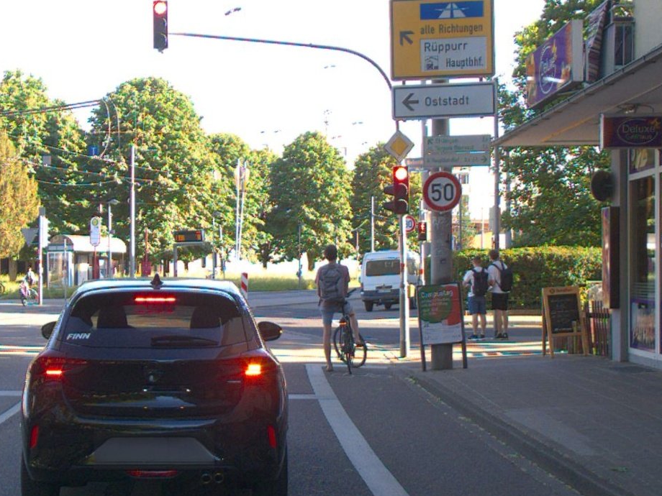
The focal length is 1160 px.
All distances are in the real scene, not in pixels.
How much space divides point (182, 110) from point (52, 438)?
7016 centimetres

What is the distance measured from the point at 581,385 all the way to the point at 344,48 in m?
9.03

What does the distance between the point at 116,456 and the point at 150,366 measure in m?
0.55

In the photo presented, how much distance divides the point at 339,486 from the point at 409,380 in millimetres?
8238

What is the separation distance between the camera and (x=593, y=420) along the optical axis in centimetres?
1092

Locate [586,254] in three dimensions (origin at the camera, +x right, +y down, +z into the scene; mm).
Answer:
(7970, 214, 37657)

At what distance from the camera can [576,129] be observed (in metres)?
17.3

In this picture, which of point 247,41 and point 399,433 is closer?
point 399,433

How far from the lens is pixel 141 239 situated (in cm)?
7501

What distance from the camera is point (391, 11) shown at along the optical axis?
1759cm

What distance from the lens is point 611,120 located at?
1437 centimetres

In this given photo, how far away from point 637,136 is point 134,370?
912cm

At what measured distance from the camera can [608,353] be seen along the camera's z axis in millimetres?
19119

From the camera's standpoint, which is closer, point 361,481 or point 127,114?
point 361,481

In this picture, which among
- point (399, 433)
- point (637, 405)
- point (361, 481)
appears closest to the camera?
point (361, 481)

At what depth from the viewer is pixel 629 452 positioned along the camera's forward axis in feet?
29.9

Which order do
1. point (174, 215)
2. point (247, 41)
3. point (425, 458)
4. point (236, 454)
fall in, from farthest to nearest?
1. point (174, 215)
2. point (247, 41)
3. point (425, 458)
4. point (236, 454)

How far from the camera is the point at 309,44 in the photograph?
20.9 metres

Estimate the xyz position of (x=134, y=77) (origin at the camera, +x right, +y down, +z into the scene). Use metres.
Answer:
(-13.10, -10.89, 76.98)

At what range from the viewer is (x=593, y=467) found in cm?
866

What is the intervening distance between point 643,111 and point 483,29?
3.96 meters

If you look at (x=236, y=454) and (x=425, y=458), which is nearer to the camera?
(x=236, y=454)

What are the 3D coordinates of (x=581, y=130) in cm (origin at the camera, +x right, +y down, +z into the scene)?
(363, -163, 1754)
